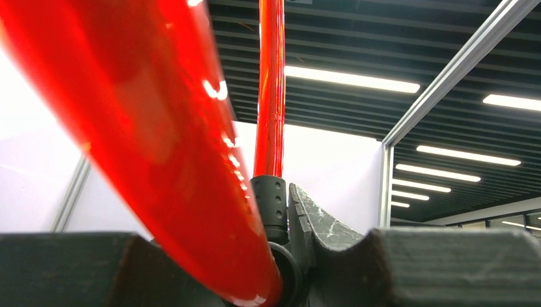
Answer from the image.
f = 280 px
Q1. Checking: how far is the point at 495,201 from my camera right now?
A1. 422.6 cm from the camera.

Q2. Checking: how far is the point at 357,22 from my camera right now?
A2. 209.1 cm from the camera.

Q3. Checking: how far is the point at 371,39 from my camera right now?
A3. 215.2 cm from the camera.

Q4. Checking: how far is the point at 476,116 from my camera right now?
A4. 274.4 cm from the camera.

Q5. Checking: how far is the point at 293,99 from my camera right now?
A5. 288.6 cm from the camera.

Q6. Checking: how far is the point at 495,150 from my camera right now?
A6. 316.4 cm from the camera.

